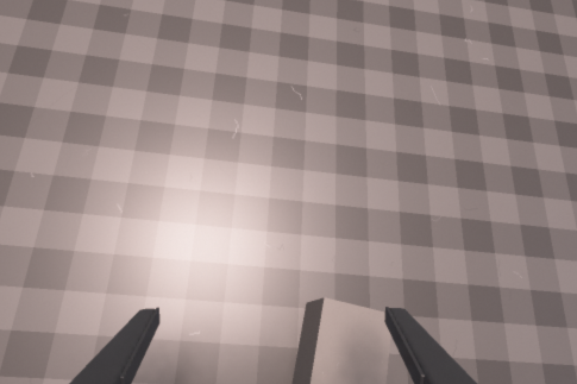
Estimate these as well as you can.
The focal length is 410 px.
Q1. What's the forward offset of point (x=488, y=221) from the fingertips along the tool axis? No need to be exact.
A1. Approximately 12 centimeters

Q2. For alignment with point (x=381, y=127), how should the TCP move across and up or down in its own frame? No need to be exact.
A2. Right 7 centimeters, then up 6 centimeters

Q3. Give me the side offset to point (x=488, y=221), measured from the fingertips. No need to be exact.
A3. Right 14 centimeters

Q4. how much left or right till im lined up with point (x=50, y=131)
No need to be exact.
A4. Left 13 centimeters

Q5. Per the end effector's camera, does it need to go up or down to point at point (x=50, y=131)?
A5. Up

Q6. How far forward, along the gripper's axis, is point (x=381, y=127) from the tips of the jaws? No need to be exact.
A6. Approximately 14 centimeters

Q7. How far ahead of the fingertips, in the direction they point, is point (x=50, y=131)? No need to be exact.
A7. Approximately 11 centimeters

